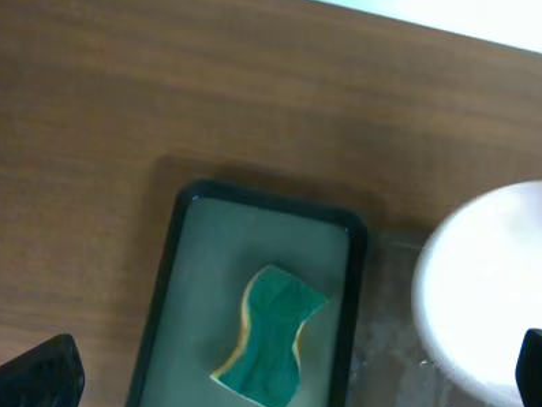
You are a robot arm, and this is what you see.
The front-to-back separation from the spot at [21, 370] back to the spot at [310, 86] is 17.1 in.
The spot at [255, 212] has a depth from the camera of 18.1 in.
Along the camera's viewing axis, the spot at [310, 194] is 18.9 in out.
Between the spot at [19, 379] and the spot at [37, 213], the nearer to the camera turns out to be the spot at [19, 379].
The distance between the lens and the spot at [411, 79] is 21.1 in.
